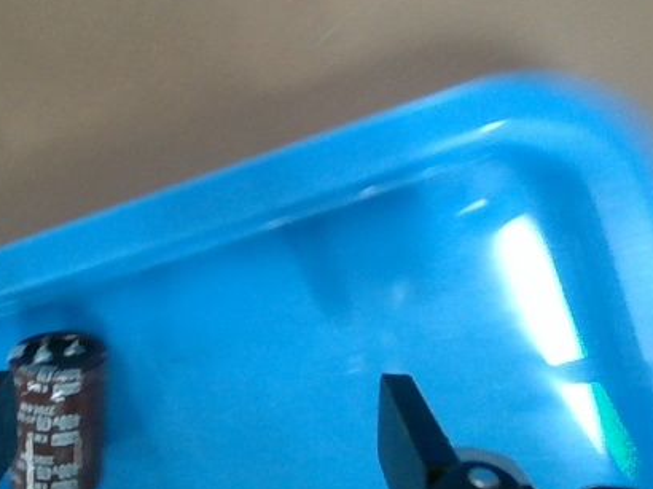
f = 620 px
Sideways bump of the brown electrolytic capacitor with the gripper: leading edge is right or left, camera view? left
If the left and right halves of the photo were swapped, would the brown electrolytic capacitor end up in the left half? no
